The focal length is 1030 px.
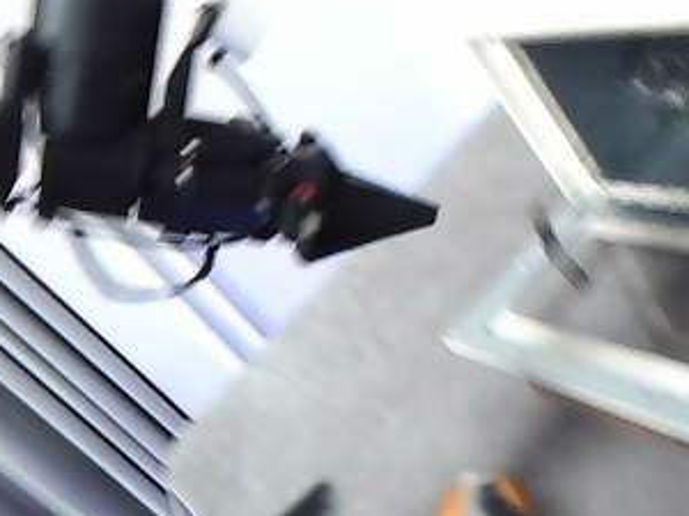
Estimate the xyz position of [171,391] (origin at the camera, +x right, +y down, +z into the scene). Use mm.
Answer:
(-288, 223, 1737)

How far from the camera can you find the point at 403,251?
993 mm

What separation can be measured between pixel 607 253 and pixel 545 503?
0.226m

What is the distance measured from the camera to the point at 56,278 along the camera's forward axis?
1.633m

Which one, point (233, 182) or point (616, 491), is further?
point (616, 491)

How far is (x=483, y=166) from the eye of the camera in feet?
3.331

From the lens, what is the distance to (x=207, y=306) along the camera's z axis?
1719 mm

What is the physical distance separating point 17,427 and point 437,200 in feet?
3.019

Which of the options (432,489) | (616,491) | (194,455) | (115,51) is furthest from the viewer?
(194,455)

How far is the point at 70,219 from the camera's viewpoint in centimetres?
50.3

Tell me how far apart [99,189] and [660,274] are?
415mm

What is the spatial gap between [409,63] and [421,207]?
3.811 feet

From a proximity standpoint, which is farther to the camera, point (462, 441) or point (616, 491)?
point (462, 441)

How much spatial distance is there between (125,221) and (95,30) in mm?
90

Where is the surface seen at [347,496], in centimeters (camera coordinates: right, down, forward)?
(0.3, 18.1, 77.6)

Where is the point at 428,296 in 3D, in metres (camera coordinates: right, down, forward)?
(0.074, 0.034, 0.908)

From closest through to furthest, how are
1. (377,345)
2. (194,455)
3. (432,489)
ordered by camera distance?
(432,489)
(377,345)
(194,455)

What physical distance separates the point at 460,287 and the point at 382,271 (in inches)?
4.84

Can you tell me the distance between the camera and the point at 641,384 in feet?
1.942

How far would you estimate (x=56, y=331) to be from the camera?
1.645 metres

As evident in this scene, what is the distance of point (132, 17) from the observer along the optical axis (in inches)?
18.81

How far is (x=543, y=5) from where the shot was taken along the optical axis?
2.179 ft

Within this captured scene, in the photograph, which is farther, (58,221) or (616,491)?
(616,491)
